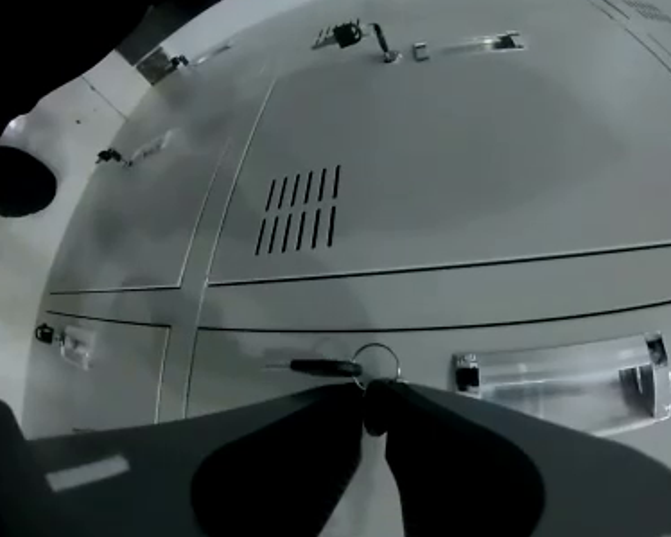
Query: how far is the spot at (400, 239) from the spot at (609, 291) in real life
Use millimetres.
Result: 126 millimeters.
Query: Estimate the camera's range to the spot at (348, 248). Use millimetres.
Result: 174 millimeters.
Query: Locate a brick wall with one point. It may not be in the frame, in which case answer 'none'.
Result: none
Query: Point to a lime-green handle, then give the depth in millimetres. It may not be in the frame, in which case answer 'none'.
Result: none
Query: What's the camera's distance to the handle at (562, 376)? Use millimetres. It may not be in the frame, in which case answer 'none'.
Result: 103 millimeters.
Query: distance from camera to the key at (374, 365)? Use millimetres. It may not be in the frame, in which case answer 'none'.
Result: 145 millimeters.
